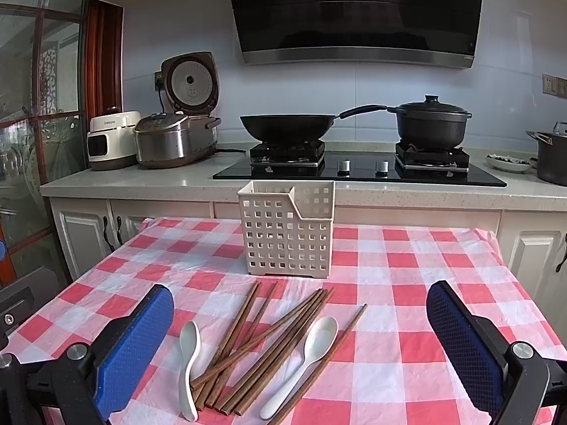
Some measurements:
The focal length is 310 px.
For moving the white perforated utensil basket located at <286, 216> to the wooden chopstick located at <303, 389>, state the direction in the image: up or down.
down

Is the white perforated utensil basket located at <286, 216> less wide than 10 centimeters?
no

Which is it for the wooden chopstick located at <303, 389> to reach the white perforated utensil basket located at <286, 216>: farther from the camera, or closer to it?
farther

